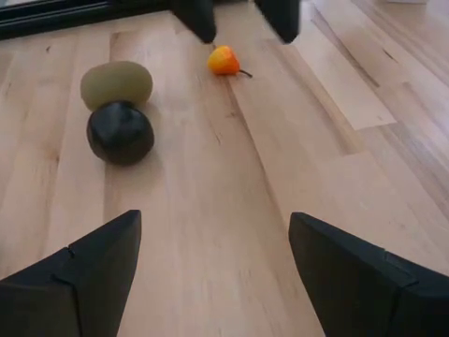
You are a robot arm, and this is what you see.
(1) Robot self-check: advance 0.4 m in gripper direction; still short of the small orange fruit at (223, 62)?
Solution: no
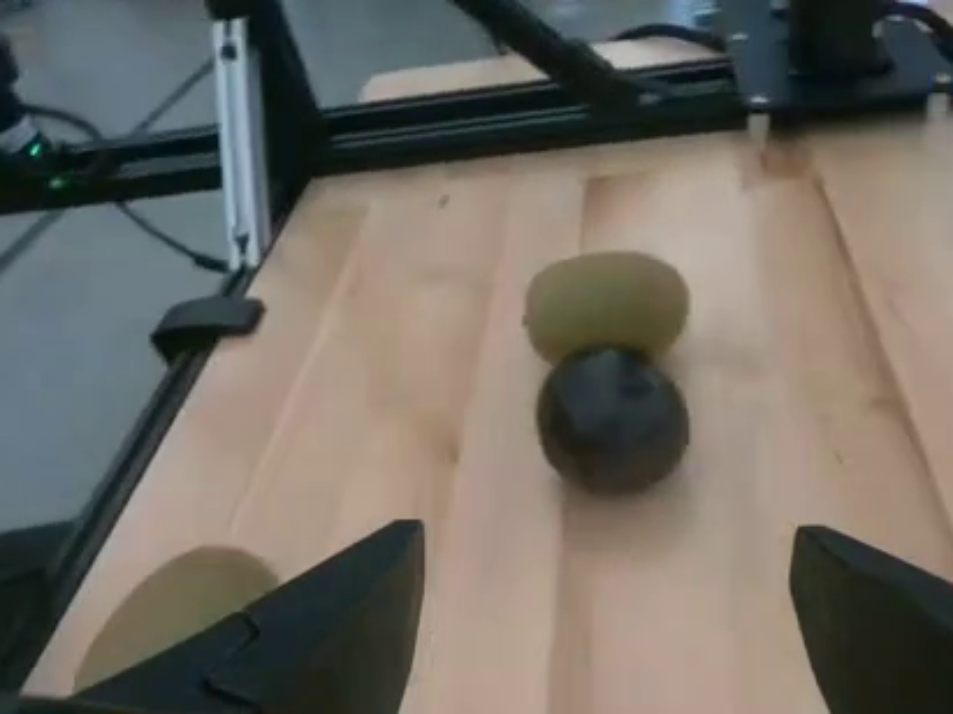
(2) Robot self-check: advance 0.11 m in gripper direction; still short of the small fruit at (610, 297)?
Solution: yes
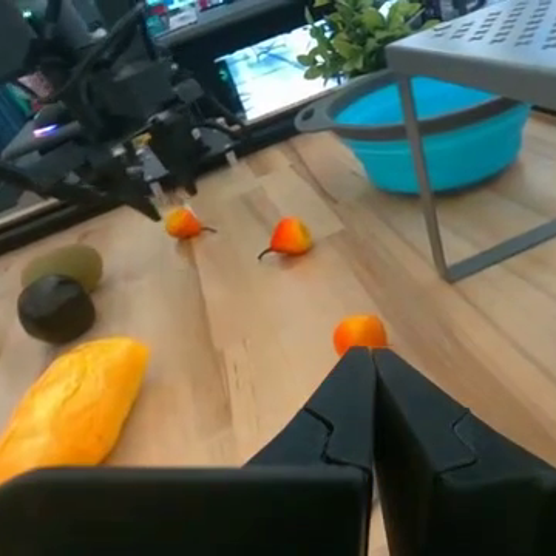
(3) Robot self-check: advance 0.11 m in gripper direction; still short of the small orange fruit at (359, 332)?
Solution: yes
